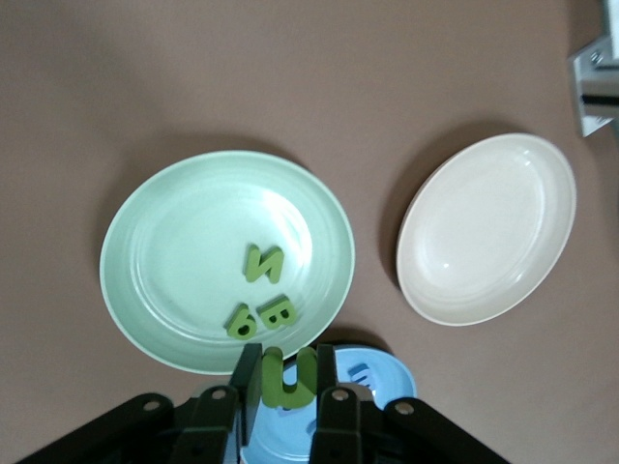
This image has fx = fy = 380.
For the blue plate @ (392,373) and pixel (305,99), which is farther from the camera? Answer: The blue plate @ (392,373).
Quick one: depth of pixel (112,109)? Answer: 25.4 centimetres.
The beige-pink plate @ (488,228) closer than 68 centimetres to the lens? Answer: Yes.
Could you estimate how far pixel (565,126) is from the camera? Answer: 36.6 centimetres.
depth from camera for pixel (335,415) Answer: 10.6 centimetres.
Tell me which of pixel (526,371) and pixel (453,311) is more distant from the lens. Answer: Pixel (526,371).
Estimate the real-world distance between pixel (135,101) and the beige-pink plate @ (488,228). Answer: 33.8 centimetres.
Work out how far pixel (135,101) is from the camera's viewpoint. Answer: 25.6 centimetres.
